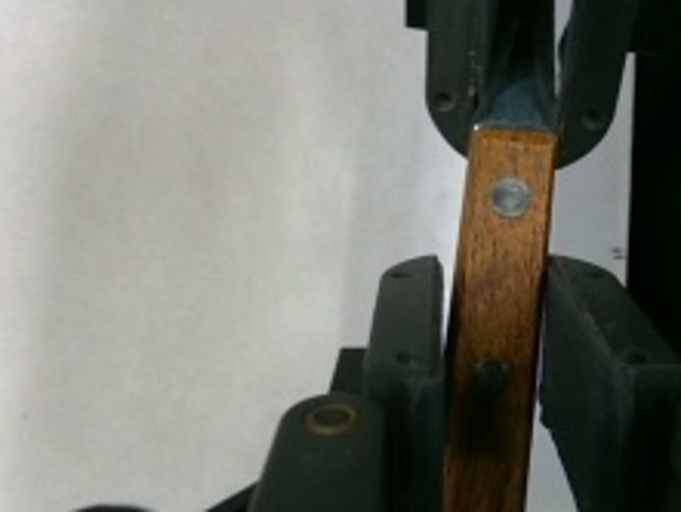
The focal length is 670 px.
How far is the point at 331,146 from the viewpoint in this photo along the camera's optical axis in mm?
167

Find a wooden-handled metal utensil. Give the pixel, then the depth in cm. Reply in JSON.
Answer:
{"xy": [494, 359], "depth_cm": 8.2}

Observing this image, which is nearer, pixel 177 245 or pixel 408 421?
pixel 408 421

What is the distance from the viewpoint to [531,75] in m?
0.091

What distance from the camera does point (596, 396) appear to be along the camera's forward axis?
2.68 inches

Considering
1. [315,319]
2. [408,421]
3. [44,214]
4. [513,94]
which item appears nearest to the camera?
[408,421]

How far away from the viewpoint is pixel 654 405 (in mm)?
63

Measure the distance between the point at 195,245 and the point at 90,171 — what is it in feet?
0.114

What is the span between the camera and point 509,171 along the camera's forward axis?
0.084m

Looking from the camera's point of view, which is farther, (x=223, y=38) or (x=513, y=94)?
(x=223, y=38)

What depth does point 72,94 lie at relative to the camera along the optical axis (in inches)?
7.29

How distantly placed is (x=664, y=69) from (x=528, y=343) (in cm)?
12.3

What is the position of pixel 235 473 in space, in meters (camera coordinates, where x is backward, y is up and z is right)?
(-0.161, -0.051, -0.024)

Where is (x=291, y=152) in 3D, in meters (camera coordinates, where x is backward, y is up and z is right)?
(-0.169, 0.025, -0.011)

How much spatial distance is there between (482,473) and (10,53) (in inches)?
6.74

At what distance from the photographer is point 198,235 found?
0.172m

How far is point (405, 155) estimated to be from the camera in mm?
162

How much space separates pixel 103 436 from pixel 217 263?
50mm
